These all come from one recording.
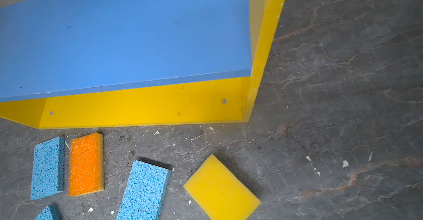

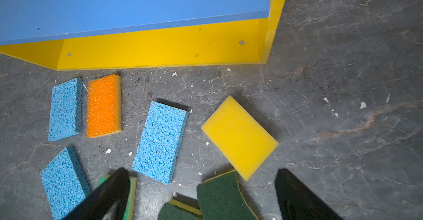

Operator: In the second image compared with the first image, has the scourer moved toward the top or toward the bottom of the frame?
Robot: Toward the top
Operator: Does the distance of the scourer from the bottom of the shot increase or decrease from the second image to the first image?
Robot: Decrease
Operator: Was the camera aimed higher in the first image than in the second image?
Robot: Yes
